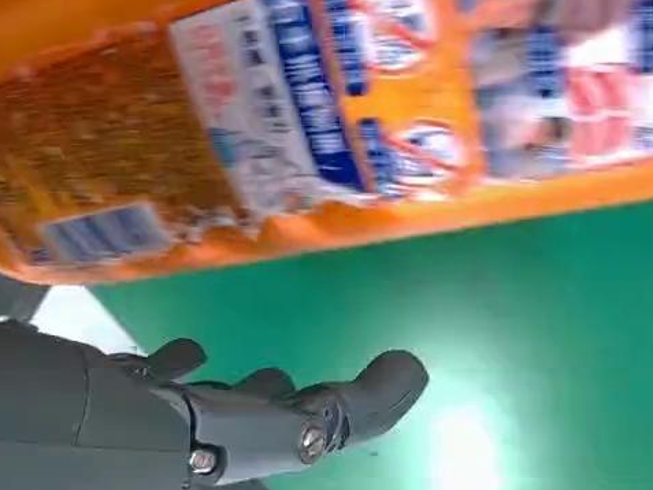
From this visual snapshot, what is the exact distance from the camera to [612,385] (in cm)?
27.1

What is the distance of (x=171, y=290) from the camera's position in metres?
0.29

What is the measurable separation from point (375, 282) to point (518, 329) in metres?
0.06

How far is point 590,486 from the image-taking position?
0.34 metres

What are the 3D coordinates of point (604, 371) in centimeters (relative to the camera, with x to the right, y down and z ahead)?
(11.8, 5.4, 26.6)

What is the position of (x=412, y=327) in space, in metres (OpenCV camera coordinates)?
(0.038, 0.037, 0.269)

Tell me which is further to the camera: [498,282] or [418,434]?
[418,434]

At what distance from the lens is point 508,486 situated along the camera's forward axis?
364mm

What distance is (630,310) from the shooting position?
23.4 cm

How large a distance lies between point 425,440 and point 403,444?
0.051ft

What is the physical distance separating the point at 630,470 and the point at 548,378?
0.303 ft

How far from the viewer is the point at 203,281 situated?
27.6cm

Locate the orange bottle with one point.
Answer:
[345,88]

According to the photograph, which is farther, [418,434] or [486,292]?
[418,434]

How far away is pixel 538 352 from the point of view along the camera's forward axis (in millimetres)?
265

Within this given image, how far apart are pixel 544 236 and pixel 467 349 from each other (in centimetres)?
7.8

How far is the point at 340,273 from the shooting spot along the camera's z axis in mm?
252
